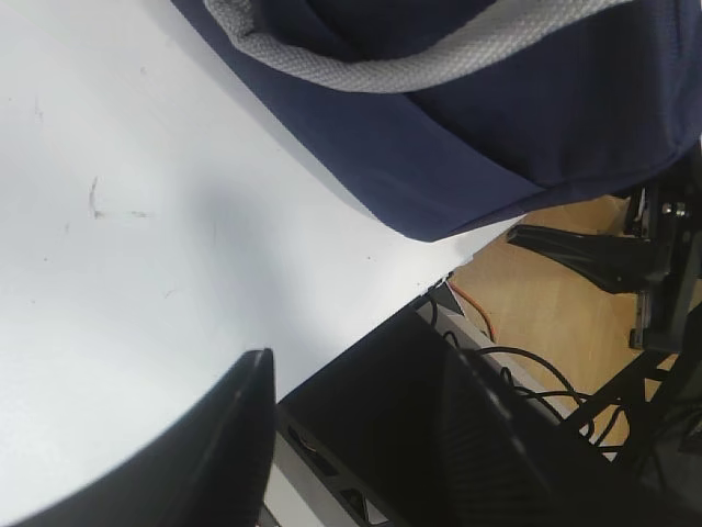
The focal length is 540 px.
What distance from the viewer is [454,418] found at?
109 millimetres

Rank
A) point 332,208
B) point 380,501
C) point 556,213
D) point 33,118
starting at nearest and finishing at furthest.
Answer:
point 33,118, point 332,208, point 380,501, point 556,213

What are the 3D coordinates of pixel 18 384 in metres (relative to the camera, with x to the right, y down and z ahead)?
(-0.172, 0.072, 0.280)

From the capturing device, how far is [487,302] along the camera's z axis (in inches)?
51.05

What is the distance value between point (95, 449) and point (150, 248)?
0.112 meters

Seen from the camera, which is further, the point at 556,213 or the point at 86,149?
the point at 556,213

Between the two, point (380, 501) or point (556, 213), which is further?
point (556, 213)

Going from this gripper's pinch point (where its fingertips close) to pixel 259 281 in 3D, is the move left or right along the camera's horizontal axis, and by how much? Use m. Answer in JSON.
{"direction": "left", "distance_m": 0.057}

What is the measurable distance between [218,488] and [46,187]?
255 mm

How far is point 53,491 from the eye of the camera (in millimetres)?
289

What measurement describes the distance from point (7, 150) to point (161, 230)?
0.082 m

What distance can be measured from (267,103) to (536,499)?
0.263 m

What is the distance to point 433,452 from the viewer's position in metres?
0.707

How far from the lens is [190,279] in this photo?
0.308 metres

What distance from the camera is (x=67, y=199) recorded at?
0.928ft

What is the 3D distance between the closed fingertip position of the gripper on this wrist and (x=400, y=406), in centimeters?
67.5

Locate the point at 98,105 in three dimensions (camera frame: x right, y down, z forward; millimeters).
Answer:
(-133, -73, 285)

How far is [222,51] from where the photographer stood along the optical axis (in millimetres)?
288

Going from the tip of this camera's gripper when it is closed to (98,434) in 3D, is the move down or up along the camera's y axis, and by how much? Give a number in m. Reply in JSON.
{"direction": "down", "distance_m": 0.071}

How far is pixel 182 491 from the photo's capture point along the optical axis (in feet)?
0.221

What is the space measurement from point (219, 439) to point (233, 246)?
0.241m

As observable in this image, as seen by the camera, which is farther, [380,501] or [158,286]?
[380,501]

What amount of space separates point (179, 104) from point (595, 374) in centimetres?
140.7

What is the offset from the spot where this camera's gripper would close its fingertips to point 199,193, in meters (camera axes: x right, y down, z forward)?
(-0.089, -0.061, 0.186)

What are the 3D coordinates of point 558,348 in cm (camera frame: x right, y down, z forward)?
(52.7, 26.3, 138.0)

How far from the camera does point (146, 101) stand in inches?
11.57

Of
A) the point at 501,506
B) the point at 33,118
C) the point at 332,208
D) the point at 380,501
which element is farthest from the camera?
the point at 380,501
